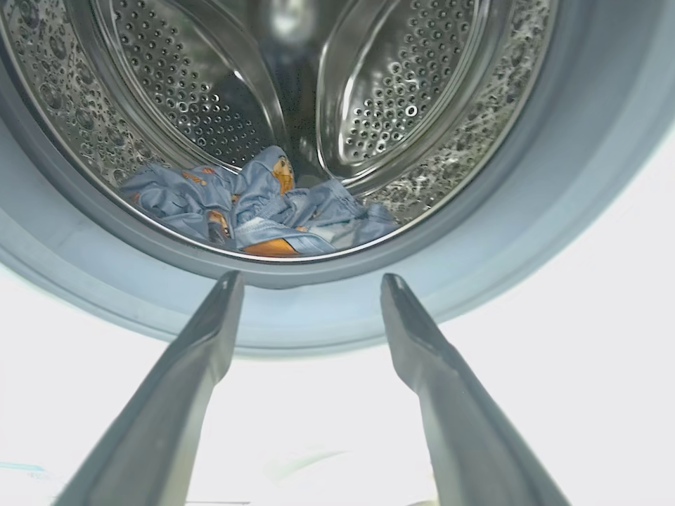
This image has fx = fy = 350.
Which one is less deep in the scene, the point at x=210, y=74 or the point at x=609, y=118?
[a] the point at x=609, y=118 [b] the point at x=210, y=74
a
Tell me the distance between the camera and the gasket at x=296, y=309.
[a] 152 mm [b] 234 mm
b
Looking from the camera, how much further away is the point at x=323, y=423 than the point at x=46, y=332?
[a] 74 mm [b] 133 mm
a
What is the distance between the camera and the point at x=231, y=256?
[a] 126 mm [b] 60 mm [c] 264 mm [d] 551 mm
c
